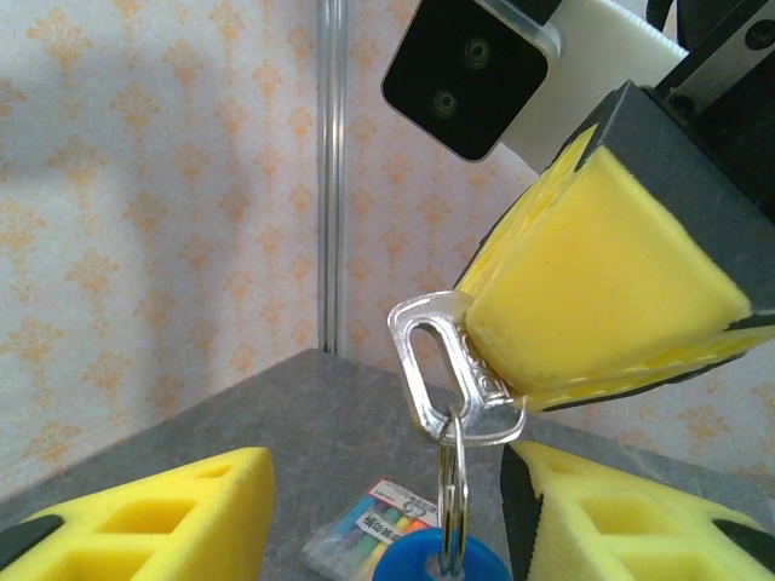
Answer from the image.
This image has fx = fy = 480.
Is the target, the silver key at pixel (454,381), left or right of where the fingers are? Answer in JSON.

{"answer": "right"}

